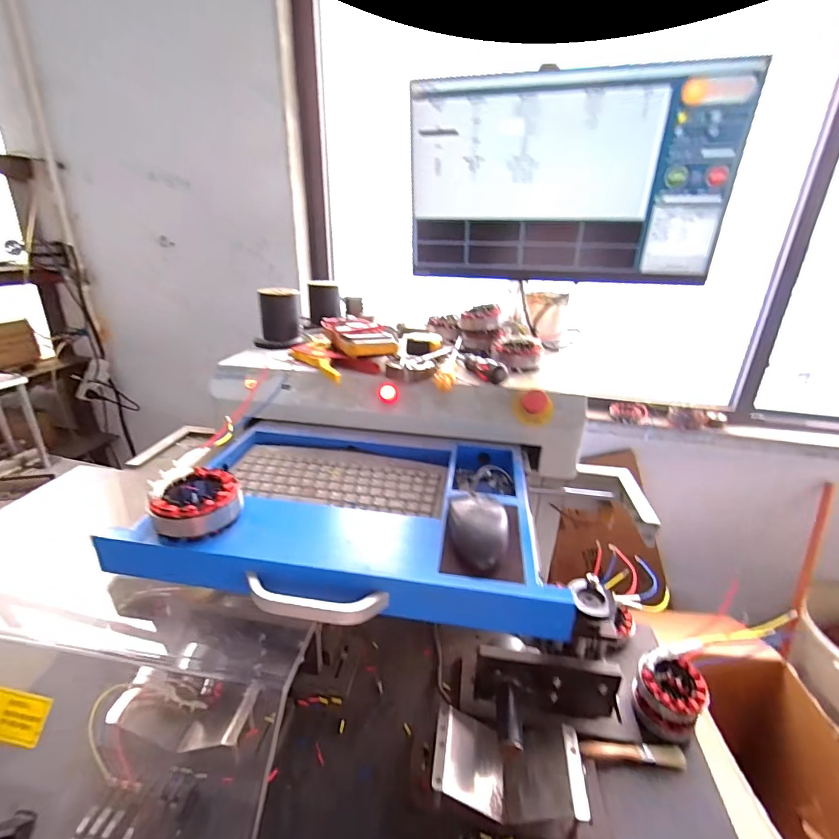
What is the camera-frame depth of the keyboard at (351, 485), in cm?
59.8
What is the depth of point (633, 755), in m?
0.60
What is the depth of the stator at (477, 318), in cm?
86.1
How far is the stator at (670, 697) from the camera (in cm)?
64.3
